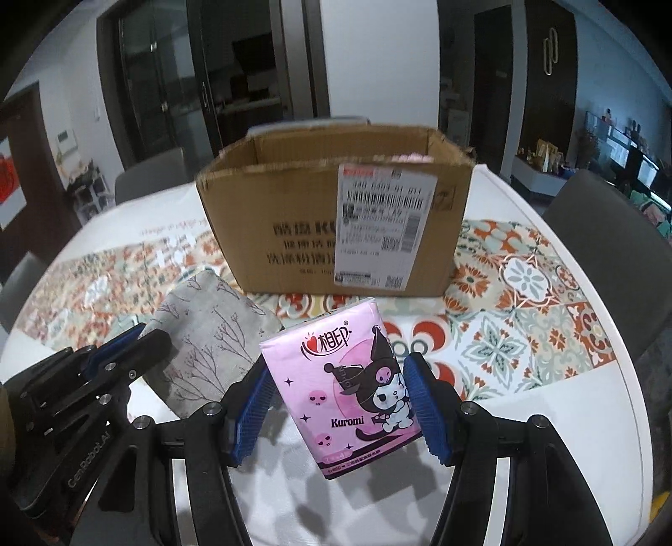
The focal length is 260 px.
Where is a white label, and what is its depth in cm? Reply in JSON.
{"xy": [383, 205], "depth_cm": 19.3}
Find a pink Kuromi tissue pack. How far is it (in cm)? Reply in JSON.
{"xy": [334, 366], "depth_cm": 9.2}
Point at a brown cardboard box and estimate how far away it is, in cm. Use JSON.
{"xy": [269, 190], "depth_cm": 18.9}
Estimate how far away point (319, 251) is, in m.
0.23
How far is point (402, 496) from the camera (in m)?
0.14
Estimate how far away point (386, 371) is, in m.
0.10
